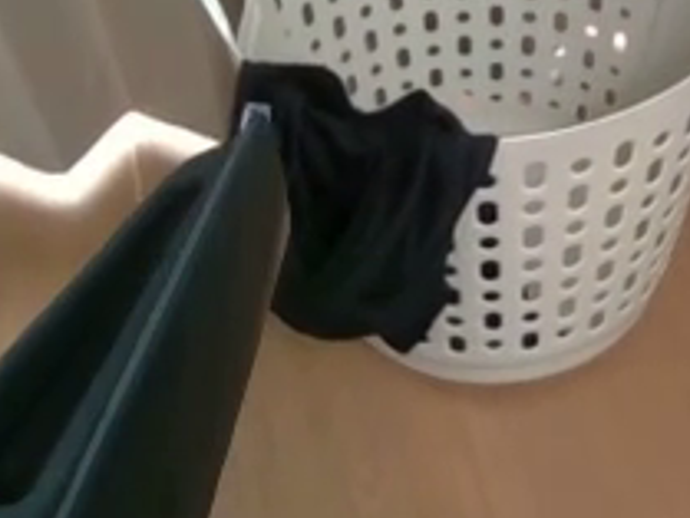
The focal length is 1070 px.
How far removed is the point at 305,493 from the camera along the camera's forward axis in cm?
91.5

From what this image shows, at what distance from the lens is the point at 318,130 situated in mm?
718

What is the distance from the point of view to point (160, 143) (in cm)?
123.7

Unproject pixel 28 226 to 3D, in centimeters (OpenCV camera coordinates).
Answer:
(-30.6, -3.5, 117.1)

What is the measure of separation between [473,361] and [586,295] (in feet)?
0.388

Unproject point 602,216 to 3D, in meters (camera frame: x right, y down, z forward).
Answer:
(0.194, -0.032, 0.788)

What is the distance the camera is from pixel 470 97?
109.9 centimetres

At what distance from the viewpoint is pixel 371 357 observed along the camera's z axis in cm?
99.6

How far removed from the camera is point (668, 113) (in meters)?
0.730

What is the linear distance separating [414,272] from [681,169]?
24.2cm

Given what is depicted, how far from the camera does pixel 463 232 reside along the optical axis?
78.0cm

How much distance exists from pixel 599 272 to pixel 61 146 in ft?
1.934

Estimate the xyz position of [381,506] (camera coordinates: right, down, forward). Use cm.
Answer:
(3.3, 20.1, 89.4)

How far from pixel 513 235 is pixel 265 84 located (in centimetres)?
20.3

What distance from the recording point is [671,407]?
3.003ft

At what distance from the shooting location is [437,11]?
1.037 meters
